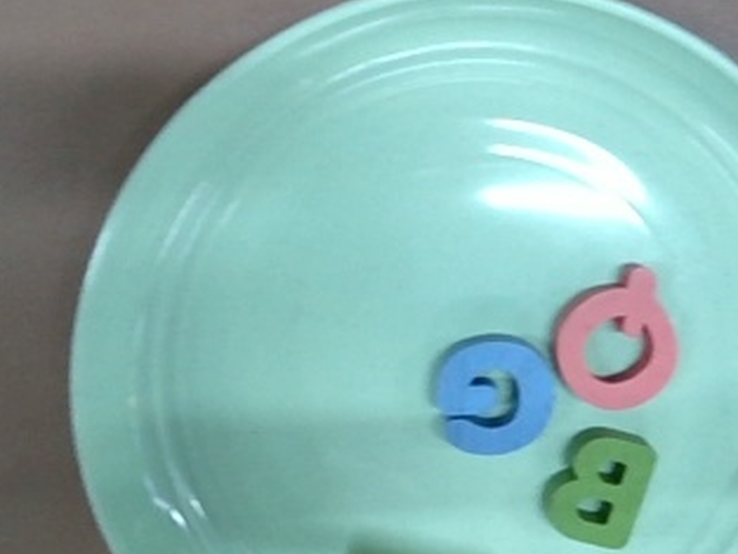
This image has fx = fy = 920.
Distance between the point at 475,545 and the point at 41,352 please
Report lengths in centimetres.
around 12.4 cm
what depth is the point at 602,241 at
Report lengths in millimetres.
around 228 mm
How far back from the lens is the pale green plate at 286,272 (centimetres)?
around 23.1 cm
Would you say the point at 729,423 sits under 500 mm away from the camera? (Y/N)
Y
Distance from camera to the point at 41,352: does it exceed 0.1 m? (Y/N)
Y
